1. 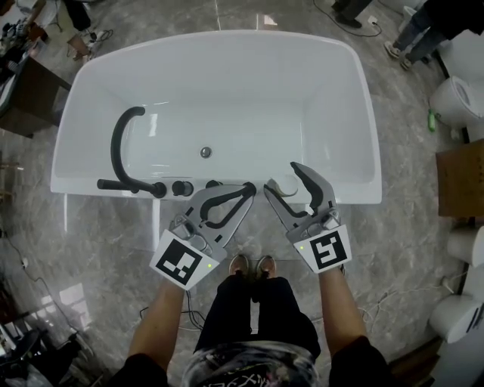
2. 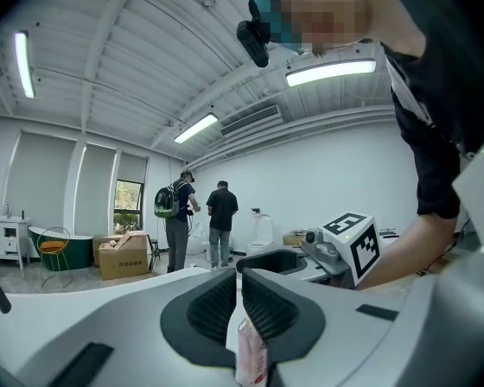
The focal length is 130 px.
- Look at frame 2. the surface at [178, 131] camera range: 2.81m.
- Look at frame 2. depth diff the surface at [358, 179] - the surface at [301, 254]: 1.82m.
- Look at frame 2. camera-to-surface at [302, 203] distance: 2.51m.
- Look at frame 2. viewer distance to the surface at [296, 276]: 0.14m.
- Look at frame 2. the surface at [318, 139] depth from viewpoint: 2.47m.
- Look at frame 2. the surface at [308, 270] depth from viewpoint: 0.15m.
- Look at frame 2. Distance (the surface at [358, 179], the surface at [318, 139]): 1.13m.
